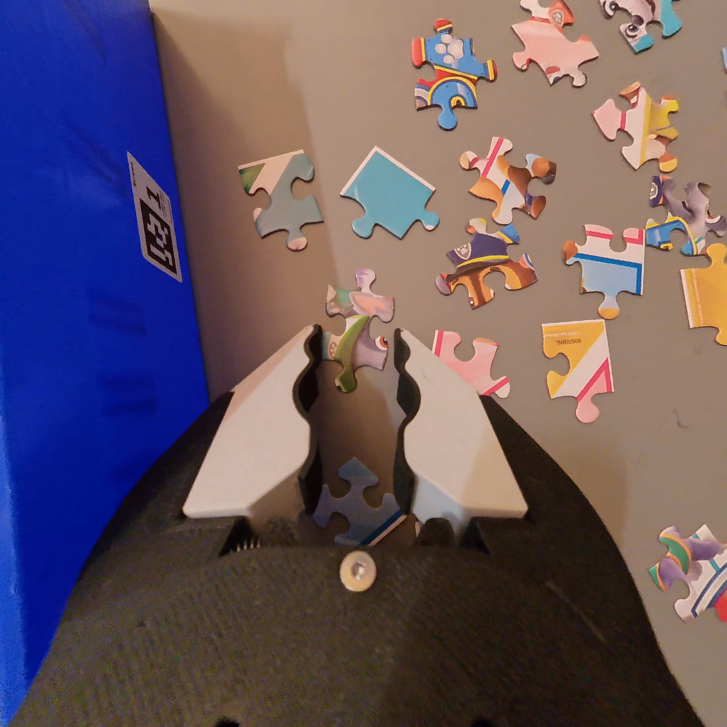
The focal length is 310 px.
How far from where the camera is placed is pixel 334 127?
6.28 inches

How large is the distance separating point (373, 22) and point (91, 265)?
0.636ft

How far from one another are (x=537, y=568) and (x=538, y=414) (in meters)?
0.118

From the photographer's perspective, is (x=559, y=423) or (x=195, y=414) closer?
(x=195, y=414)

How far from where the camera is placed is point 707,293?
16.2 cm

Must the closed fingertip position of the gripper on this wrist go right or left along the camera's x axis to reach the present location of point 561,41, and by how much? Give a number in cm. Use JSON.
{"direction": "right", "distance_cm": 10.8}

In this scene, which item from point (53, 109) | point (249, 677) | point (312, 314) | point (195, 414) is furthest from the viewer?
point (312, 314)

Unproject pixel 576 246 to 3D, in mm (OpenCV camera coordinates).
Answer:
(113, -62, 161)

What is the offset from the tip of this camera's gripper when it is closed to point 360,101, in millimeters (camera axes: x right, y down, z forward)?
(-2, -124, 8)

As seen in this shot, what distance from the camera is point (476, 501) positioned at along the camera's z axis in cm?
6.5

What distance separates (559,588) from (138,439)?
0.104 metres

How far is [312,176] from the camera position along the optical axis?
15.8 cm

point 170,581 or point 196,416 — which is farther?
point 196,416

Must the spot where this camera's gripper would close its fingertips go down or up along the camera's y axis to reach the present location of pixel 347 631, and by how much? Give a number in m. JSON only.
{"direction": "down", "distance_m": 0.053}

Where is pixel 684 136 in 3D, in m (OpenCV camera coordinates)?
(0.176, -0.124, 0.167)

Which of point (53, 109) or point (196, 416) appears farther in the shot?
point (196, 416)

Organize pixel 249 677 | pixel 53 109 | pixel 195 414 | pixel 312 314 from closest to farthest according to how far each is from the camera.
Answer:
pixel 249 677, pixel 53 109, pixel 195 414, pixel 312 314

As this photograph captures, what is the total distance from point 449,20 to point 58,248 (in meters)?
0.220

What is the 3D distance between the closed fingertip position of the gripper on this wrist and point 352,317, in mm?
11

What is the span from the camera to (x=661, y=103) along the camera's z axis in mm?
167

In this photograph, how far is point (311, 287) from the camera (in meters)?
0.155

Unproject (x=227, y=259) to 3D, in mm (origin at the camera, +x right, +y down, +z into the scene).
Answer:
(-69, -53, 154)

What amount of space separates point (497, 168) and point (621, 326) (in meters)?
0.106

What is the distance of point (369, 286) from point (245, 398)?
0.296ft

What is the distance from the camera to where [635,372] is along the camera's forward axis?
6.27 inches

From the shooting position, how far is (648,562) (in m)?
0.154

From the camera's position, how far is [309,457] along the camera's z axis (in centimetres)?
7.4
